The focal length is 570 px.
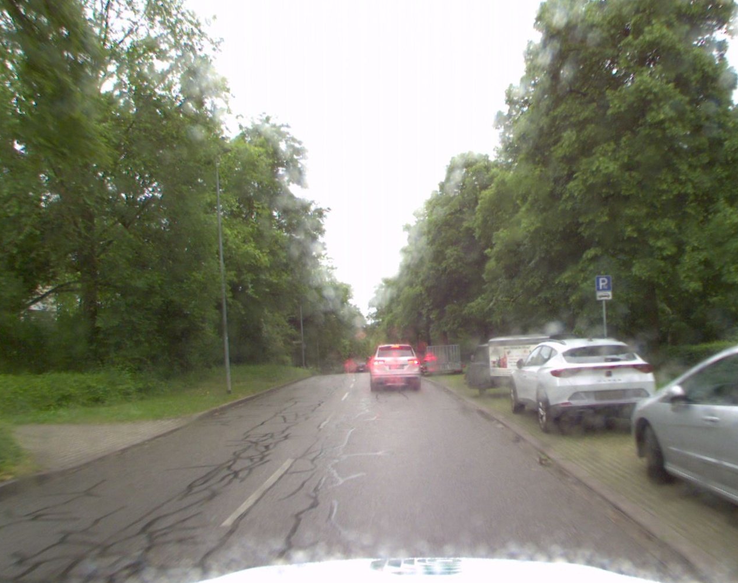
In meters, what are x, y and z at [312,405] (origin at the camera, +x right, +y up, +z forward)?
(-1.53, -3.12, 15.58)

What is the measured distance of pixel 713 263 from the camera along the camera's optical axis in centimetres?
1527

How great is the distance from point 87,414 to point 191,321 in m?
5.69

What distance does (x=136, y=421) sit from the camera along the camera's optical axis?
1399 centimetres

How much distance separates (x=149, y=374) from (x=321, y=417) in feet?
26.3

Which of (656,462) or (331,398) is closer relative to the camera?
(656,462)

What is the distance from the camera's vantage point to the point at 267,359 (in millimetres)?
40894

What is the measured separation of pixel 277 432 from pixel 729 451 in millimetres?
8044

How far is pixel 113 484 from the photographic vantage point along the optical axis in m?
7.27

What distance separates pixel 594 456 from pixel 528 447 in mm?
1252

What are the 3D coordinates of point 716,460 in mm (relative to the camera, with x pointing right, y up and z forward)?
(2812, -1346, 4313)

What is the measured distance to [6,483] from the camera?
7.42 meters

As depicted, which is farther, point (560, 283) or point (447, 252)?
point (447, 252)

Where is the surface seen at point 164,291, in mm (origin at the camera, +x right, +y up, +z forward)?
(-6826, -52, 19708)

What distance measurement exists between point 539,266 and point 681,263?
4.23 metres

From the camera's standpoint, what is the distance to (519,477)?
623 cm

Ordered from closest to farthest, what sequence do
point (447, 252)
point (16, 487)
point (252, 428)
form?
point (16, 487) < point (252, 428) < point (447, 252)

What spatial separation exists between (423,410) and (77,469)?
7.03 meters

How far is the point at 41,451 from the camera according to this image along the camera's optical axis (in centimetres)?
1009

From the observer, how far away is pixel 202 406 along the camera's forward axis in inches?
633

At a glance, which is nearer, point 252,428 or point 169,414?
point 252,428

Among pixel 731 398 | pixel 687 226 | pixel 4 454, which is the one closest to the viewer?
pixel 731 398

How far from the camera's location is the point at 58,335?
17013mm
